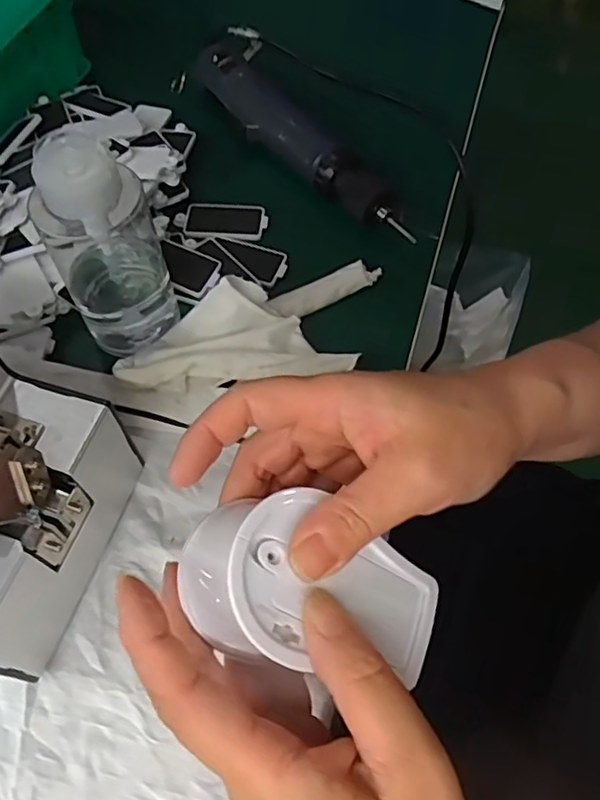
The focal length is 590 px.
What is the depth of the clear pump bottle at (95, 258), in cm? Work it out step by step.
Edge pixels: (51, 135), (157, 340)
True size ≈ 14.0 cm
Size in pixels = √((157 − 51)² + (340 − 135)²) = 231 px
Depth = focal length × true size / size in pixels = 590 × 14.0 / 231 = 35.8 cm
